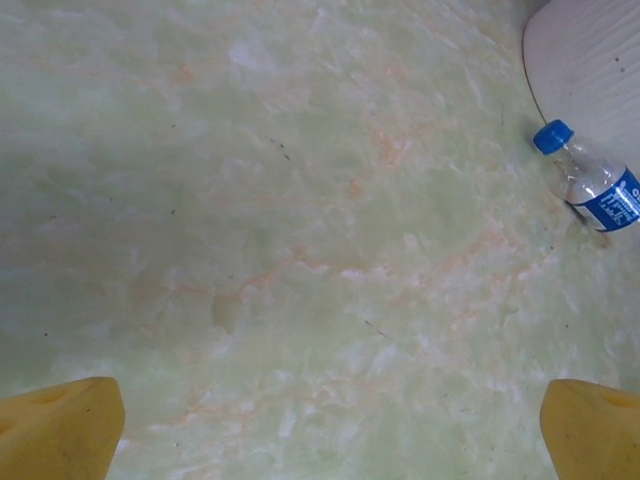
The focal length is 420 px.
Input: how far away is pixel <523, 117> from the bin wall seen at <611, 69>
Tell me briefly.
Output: Taking depth into account, the bin wall seen at <611, 69> and pixel <523, 117> are 0.084m apart.
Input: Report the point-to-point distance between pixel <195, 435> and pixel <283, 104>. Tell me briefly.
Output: The distance from pixel <195, 435> to pixel <283, 104> is 0.192m.
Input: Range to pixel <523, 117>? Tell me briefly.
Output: Pixel <523, 117> appears at a camera distance of 0.419m.
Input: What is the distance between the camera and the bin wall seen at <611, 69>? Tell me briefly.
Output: The bin wall seen at <611, 69> is at a depth of 0.388m.
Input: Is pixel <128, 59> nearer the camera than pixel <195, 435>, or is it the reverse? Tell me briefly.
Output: Comparing pixel <128, 59> and pixel <195, 435>, the smaller distance from the camera belongs to pixel <195, 435>.
